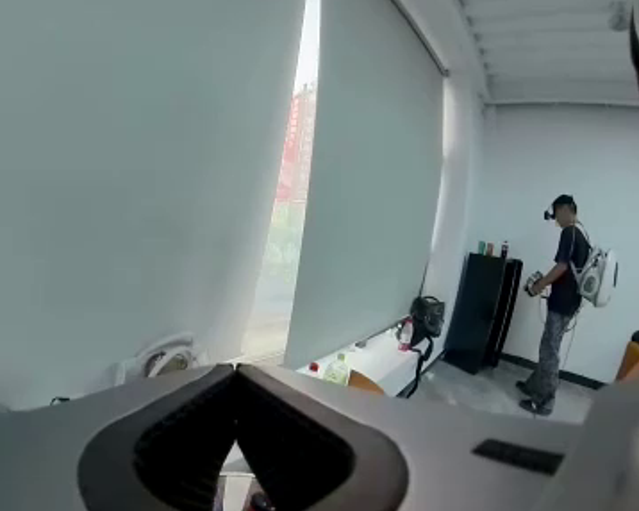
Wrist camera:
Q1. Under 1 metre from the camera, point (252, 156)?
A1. Yep

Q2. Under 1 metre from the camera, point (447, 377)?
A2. Nope

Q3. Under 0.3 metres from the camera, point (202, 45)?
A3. Nope

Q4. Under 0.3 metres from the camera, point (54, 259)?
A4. Nope

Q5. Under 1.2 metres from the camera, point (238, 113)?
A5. Yep

